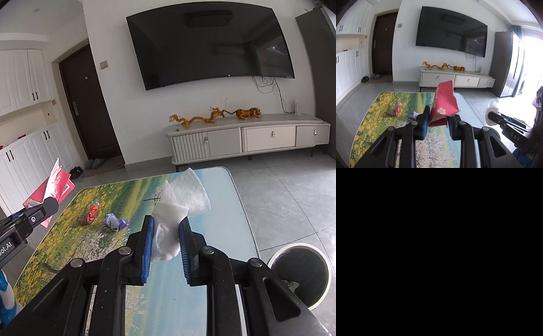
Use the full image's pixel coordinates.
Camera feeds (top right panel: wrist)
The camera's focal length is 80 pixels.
From where this photo was taken, how far away is the white TV console near (465, 78)? Round it. Say it as you would aloud. fifty-nine inches
Estimate the distance from the camera to the table near (374, 116). Round it. Say it as you would aloud. eleven inches
Please determine how far apart the crumpled red paper box near (444, 102) and the white TV console near (465, 78) are. Round it. Say it as you would aloud. fifty-nine inches
